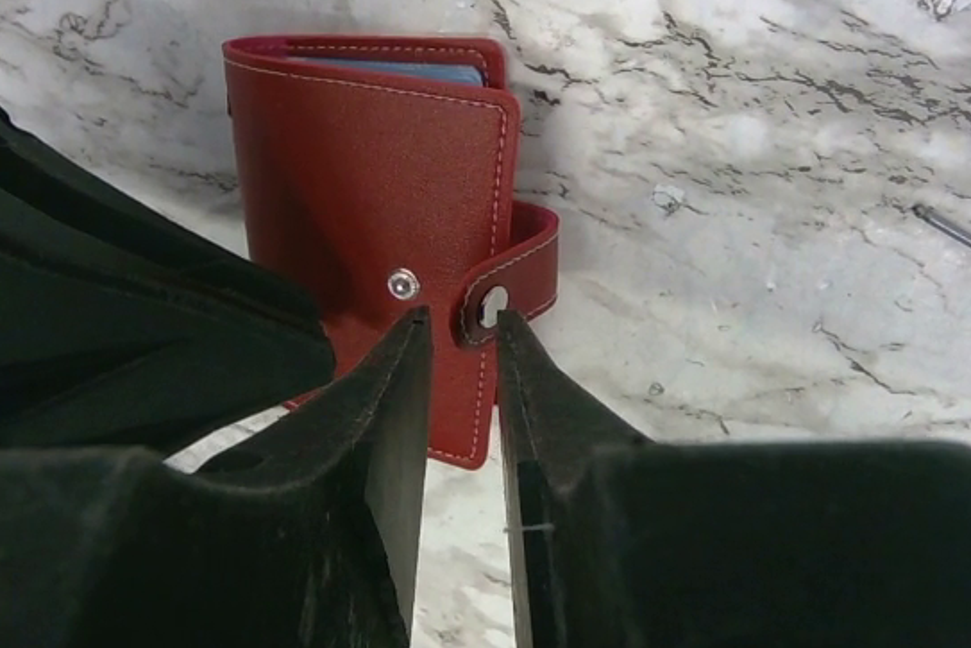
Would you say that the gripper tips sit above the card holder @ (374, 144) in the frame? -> No
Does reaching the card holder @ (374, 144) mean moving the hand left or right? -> Left
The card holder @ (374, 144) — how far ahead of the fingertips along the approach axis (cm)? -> 3.9 centimeters
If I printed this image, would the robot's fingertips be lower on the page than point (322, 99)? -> Yes
